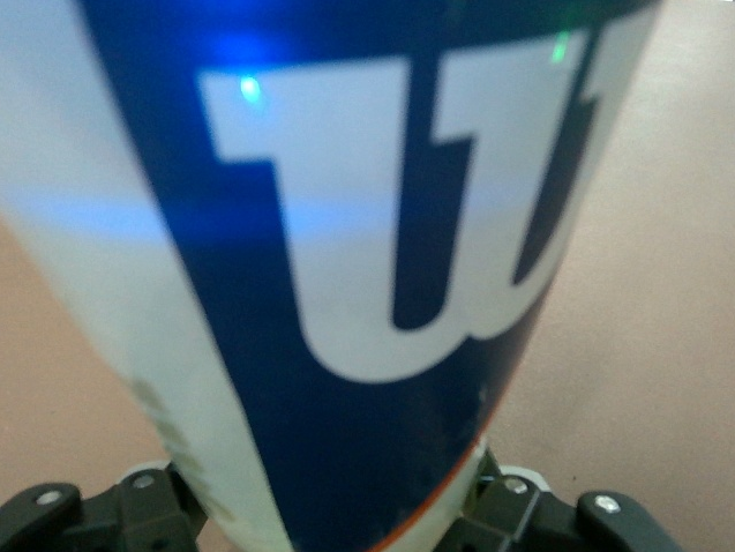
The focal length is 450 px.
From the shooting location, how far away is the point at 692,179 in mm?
372

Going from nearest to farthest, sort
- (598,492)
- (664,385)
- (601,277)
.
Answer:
1. (598,492)
2. (664,385)
3. (601,277)

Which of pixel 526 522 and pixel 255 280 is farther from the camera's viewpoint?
pixel 526 522

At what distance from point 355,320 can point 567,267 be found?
0.837 ft

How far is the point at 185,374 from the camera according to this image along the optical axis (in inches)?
3.00

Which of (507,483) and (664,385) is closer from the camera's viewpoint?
(507,483)

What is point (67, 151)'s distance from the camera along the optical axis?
0.193ft

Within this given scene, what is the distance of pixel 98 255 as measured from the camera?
66 mm

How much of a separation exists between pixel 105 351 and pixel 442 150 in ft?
0.226

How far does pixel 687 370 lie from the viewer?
0.232 meters

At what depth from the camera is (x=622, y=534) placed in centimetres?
9.1

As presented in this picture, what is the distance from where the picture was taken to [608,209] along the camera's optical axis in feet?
1.112

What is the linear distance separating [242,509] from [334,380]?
4.1 cm

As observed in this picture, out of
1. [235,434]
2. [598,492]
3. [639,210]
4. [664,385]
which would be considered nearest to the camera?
[235,434]

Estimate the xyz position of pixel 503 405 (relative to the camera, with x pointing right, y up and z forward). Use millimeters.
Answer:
(67, -64, 218)

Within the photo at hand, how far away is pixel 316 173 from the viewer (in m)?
0.063

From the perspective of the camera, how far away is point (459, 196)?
0.069 meters

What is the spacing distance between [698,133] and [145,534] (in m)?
0.543

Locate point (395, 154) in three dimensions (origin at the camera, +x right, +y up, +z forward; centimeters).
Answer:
(0.4, 1.7, 6.3)

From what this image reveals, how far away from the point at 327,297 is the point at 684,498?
0.204 m

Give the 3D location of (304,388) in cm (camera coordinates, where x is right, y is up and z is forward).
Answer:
(-1.1, -2.0, 7.8)

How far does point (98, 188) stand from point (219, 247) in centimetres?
1.8
